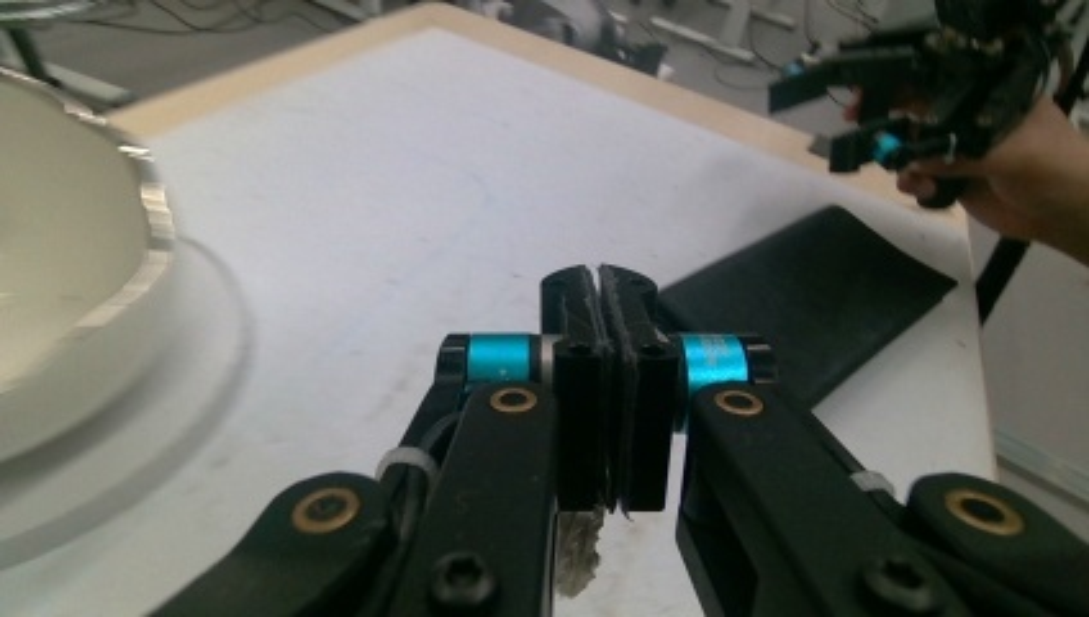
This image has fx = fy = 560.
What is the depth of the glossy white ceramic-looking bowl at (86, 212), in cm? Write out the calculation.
Real size ~ 10.9 cm
Edge pixels: (87, 111), (87, 420)
Size in pixels = 420 - 111 = 309 px
Distance = focal length * real size / size in pixels = 560 * 10.9 / 309 = 19.8 cm
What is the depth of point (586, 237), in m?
0.35
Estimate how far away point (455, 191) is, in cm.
35.7
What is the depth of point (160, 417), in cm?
20.5
